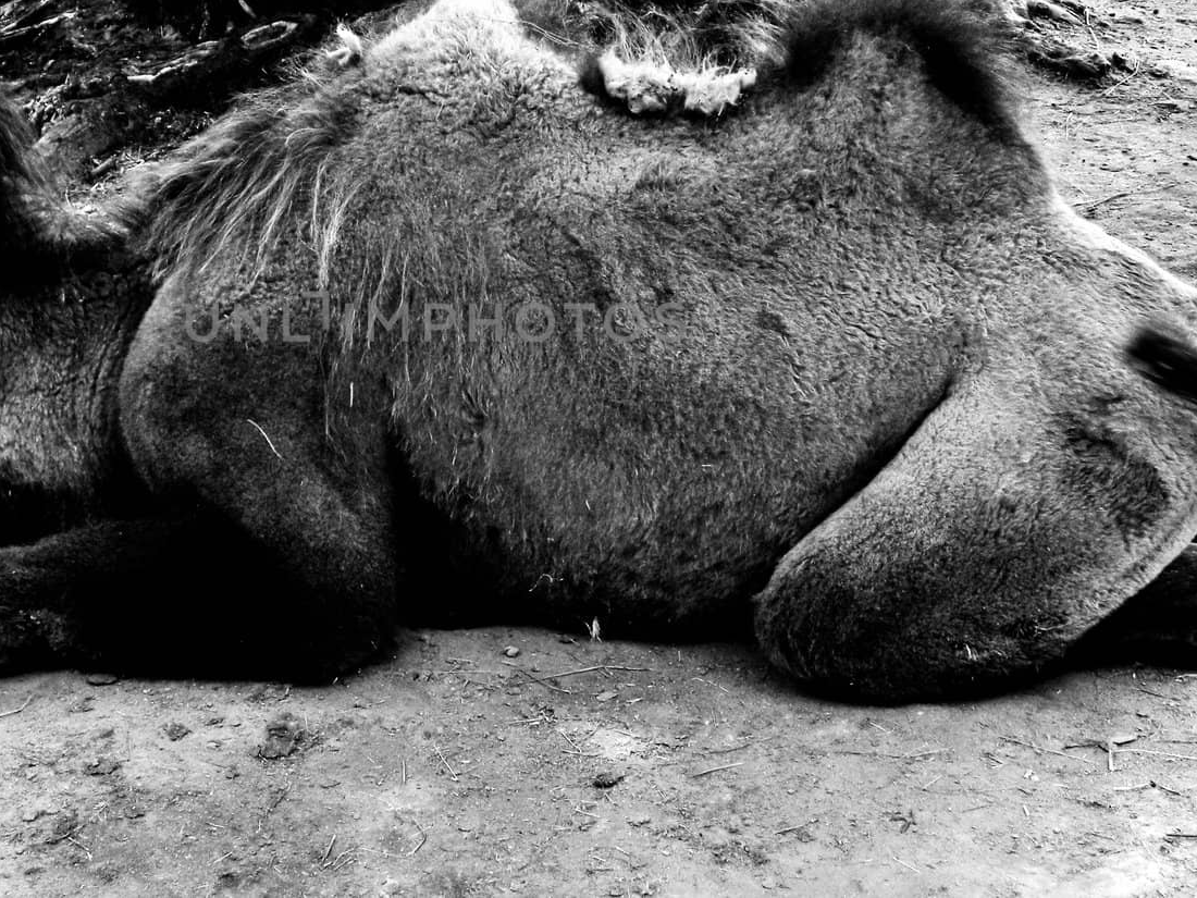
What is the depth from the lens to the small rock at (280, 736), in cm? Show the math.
Edge pixels: (261, 737), (306, 737)
Real span across the view ≈ 10.4 cm
Span in pixels = 306 - 261 = 45 px
Focal length ≈ 1680 px
Depth = focal length * real span / span in pixels = 1680 * 10.4 / 45 = 388.3 cm
